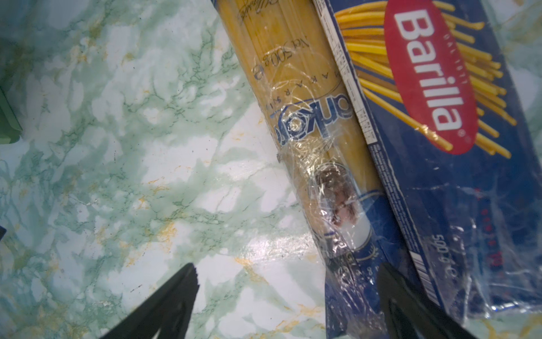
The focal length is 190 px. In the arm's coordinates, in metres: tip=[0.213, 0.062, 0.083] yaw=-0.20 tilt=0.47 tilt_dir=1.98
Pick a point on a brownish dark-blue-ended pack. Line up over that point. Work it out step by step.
Brownish dark-blue-ended pack: pixel (292, 74)
Going straight down, the gripper lands at: (305, 222)
Offset right in the picture ≈ -0.003 m
Offset up in the picture ≈ 0.102 m
Picture right, in the arm's axes = (cos(yaw), sin(yaw)) = (cos(-0.20), sin(-0.20)) = (0.980, -0.199)
Picture up, in the arm's axes = (-sin(yaw), cos(yaw)) = (0.199, 0.980)
Move = offset right * picture right + offset up * picture up = -0.003 * (0.980, -0.199) + 0.102 * (0.199, 0.980) = (0.017, 0.101) m
Target = tip + move = (0.213, 0.062) + (0.017, 0.101) = (0.230, 0.163) m
Distance to move = sqrt(0.017^2 + 0.101^2) = 0.102 m
Lined up before the move (within 0.02 m)? 0.102 >= 0.02, so no
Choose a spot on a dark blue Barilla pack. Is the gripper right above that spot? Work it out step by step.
Dark blue Barilla pack: pixel (434, 88)
Going straight down, the gripper lands at: (305, 222)
Offset right in the picture ≈ 0.070 m
Offset up in the picture ≈ 0.087 m
Picture right, in the arm's axes = (cos(yaw), sin(yaw)) = (cos(-0.20), sin(-0.20)) = (0.980, -0.199)
Picture up, in the arm's axes = (-sin(yaw), cos(yaw)) = (0.199, 0.980)
Move = offset right * picture right + offset up * picture up = 0.070 * (0.980, -0.199) + 0.087 * (0.199, 0.980) = (0.086, 0.071) m
Target = tip + move = (0.213, 0.062) + (0.086, 0.071) = (0.299, 0.133) m
Distance to move = sqrt(0.086^2 + 0.071^2) = 0.112 m
Lined up (within 0.02 m)? 0.112 >= 0.02, so no
